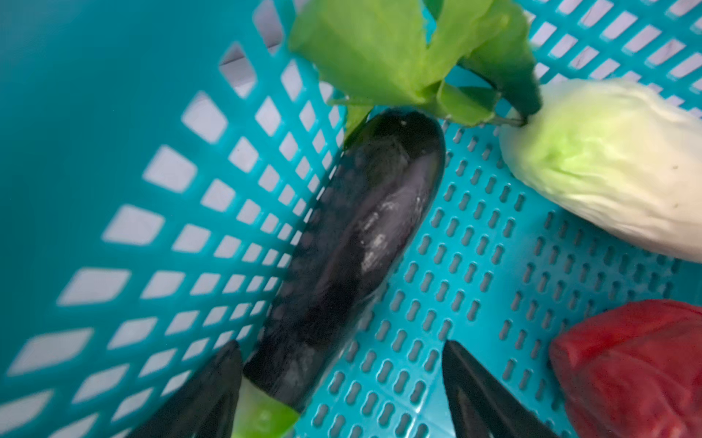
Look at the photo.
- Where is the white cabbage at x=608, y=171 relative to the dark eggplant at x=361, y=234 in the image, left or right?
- Right.
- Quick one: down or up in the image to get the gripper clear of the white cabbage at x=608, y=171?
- Down.
